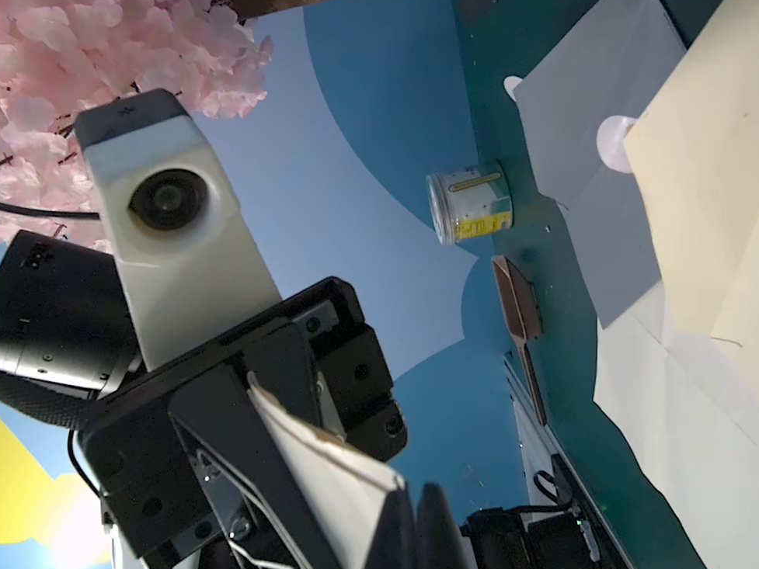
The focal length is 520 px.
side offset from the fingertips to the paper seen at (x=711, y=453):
Right 17.5cm.
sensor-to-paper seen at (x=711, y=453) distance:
30.1cm.
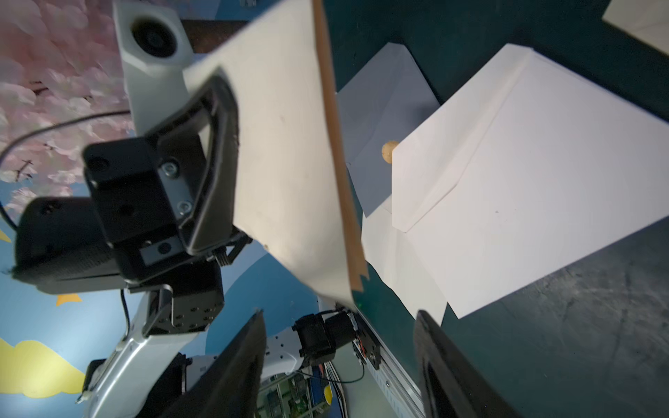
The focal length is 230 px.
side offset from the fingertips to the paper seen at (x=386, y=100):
Right 6.3cm.
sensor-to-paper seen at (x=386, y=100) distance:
29.5cm.
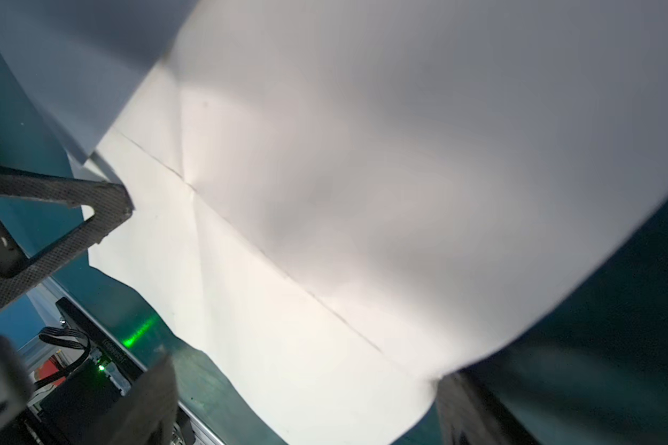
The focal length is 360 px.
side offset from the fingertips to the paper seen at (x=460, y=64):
Right 2.6cm.
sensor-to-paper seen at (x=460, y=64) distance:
6.0cm.
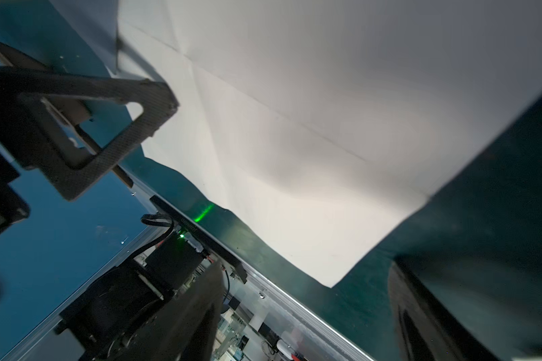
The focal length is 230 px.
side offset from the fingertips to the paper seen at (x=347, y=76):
Right 1.1cm.
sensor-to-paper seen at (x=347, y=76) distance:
5.6cm.
